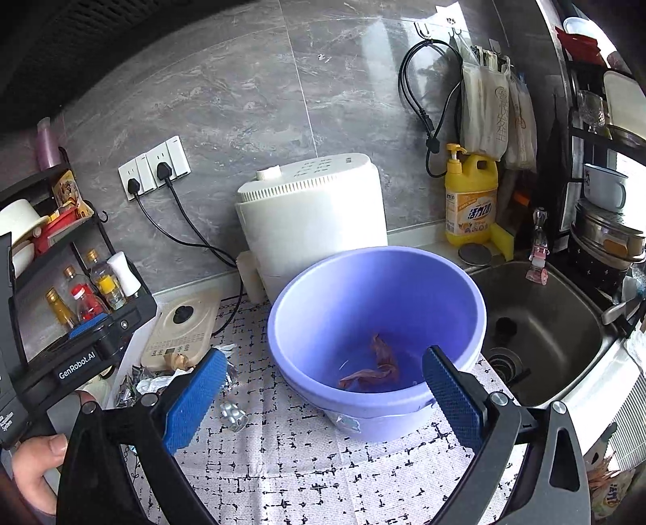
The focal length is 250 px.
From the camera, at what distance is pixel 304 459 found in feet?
0.79

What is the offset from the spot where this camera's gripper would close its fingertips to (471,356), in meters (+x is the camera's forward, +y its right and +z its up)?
(0.013, 0.101, -0.018)

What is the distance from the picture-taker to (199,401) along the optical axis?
0.08 metres

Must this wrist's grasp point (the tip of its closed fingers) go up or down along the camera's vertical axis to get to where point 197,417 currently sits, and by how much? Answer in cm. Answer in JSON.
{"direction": "down", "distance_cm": 2.0}

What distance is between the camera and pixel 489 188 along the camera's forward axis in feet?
1.46

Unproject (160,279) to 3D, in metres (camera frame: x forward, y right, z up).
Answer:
(0.546, -0.422, -0.007)

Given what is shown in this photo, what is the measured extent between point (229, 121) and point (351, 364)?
1.579 feet

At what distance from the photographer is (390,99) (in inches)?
15.73

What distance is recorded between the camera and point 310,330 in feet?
0.93

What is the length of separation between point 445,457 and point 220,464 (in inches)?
11.23

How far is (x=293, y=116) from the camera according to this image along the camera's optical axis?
15.93 inches

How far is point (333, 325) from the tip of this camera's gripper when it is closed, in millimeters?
186

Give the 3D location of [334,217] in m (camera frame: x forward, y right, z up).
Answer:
(0.280, 0.014, 0.068)

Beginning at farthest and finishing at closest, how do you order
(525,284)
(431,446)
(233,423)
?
1. (525,284)
2. (233,423)
3. (431,446)

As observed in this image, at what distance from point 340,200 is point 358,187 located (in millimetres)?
27

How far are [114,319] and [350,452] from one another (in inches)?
10.85

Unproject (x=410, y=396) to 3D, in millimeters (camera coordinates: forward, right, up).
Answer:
(133, 54, -74)

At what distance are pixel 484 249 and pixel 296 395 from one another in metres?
0.50

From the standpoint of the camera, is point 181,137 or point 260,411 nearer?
point 260,411

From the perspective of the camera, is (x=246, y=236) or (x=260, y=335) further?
(x=260, y=335)

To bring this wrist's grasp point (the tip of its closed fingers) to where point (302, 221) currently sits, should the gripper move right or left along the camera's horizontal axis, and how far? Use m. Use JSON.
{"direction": "left", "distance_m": 0.024}

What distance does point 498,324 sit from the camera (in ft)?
1.55

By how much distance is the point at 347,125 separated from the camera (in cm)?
42.7

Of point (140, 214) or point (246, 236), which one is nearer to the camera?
point (246, 236)

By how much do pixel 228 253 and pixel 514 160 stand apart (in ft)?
2.36

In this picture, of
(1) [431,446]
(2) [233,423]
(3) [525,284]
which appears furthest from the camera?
(3) [525,284]

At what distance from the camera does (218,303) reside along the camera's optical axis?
20.44 inches
